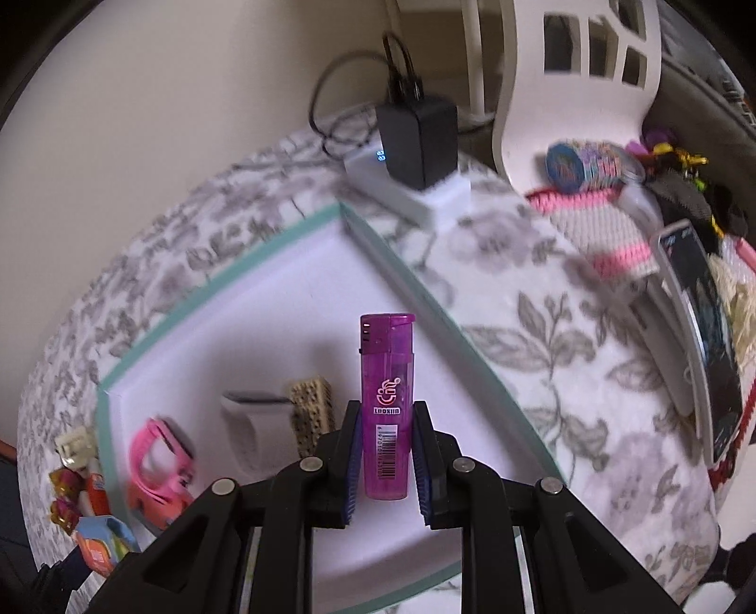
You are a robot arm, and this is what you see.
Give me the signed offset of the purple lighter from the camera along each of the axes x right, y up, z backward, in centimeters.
0.1, -2.7, -10.5
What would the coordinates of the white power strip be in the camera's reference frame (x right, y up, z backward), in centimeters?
1.4, 10.3, -19.9
